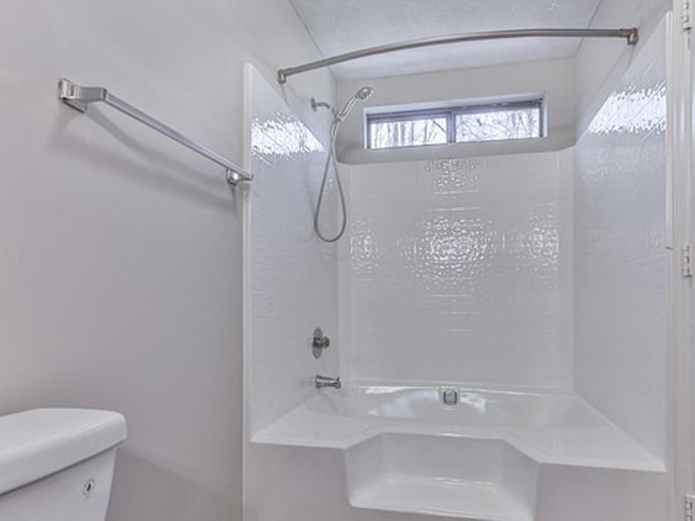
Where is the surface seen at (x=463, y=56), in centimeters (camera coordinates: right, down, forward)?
(71, -124, 281)

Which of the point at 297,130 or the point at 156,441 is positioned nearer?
the point at 156,441

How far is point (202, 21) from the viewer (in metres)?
1.51

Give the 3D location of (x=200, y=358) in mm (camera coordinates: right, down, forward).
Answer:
(-478, 321, 1412)

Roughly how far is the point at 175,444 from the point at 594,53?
8.88 feet

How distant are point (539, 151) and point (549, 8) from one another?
80 centimetres

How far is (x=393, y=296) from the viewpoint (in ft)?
9.45

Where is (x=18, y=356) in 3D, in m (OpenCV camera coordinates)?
(-0.63, 0.18, 0.82)

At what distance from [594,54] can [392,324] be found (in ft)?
6.13

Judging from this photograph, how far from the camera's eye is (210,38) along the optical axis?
156cm

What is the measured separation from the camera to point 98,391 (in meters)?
1.00

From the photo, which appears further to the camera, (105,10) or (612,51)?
(612,51)

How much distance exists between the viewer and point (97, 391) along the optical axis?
3.26ft

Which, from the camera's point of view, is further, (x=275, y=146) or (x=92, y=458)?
(x=275, y=146)

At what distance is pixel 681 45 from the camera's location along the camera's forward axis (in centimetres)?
146

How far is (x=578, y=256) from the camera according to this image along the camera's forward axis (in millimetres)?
2512

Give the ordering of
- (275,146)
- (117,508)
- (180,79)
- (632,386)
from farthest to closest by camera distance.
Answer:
(275,146)
(632,386)
(180,79)
(117,508)

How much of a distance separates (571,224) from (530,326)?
0.65 meters

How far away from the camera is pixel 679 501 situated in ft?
4.40

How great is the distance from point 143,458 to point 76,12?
108 centimetres

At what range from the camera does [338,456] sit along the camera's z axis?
1586 millimetres

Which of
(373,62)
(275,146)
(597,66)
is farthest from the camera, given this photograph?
(373,62)

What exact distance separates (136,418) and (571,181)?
8.50 ft
